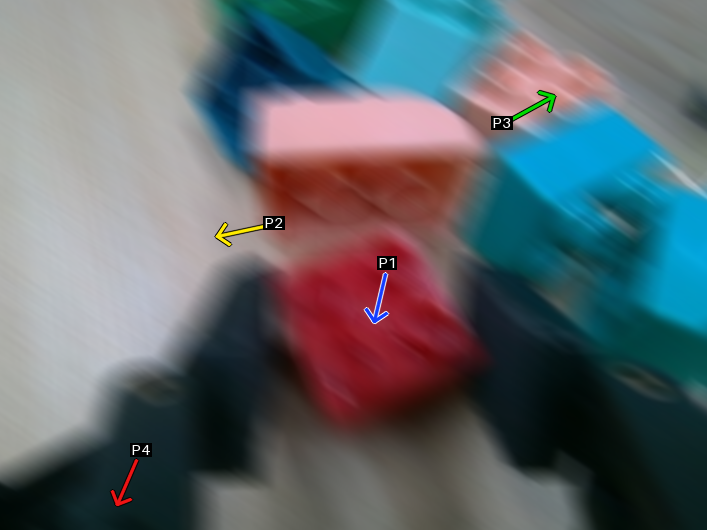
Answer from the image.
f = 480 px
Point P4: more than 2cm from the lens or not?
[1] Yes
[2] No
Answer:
[1] Yes
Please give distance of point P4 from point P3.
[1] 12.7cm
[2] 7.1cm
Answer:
[1] 12.7cm
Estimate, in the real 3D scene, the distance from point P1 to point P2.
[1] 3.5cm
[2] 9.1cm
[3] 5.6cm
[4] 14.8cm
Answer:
[3] 5.6cm
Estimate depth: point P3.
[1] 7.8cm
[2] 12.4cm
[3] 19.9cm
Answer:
[2] 12.4cm
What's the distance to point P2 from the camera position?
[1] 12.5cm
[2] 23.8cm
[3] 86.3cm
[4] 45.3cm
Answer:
[1] 12.5cm
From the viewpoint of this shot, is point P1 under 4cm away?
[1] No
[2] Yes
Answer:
[1] No
